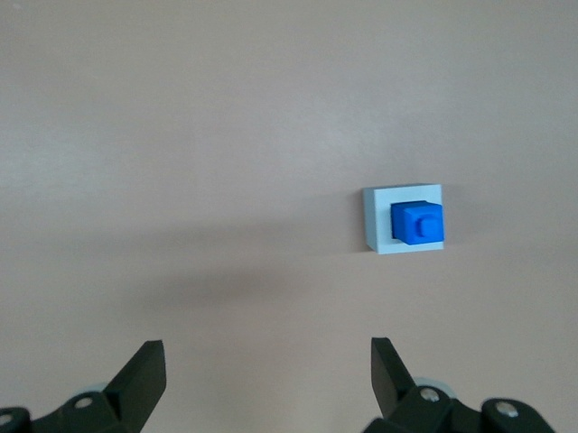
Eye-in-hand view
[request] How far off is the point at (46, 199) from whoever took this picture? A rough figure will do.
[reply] I'd say 55 cm.
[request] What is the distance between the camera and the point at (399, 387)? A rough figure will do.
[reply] The point at (399, 387) sits about 10 cm away.
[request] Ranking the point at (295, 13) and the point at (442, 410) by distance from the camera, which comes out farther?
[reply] The point at (295, 13) is deeper.
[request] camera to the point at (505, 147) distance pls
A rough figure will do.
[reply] Maybe 54 cm.
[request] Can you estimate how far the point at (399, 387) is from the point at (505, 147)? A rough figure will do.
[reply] approx 56 cm
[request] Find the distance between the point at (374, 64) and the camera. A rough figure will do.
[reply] About 53 cm.
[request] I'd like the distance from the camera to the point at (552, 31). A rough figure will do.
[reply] Maybe 53 cm.
